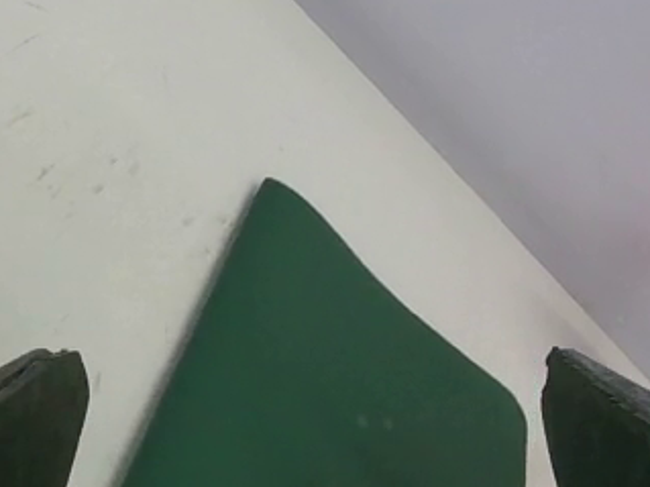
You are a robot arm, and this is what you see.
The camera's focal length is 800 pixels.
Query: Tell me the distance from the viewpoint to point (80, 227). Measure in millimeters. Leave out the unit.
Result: 343
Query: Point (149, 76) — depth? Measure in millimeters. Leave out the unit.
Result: 426
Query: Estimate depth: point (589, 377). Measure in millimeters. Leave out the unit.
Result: 126
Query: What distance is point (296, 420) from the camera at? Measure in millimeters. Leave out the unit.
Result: 363
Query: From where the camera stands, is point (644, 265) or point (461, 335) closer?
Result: point (461, 335)
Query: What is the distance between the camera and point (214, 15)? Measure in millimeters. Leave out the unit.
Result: 498
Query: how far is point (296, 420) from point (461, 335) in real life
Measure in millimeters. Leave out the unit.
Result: 168
